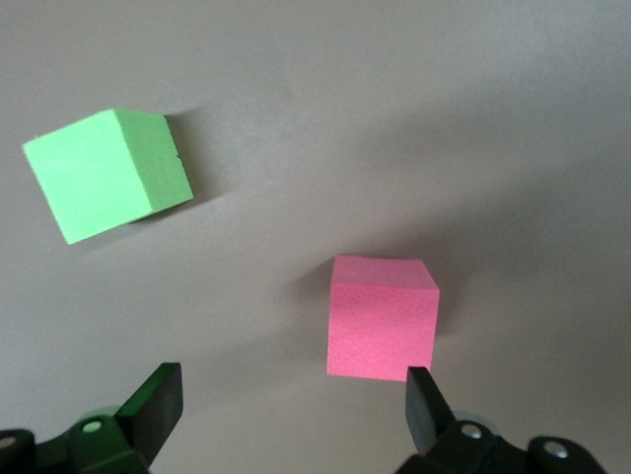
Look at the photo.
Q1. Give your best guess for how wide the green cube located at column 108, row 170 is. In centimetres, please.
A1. ~8.0 centimetres.

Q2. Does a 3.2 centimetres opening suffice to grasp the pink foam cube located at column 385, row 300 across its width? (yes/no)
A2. No.

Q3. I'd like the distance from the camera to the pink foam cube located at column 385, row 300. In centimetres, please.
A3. ~21.5 centimetres.

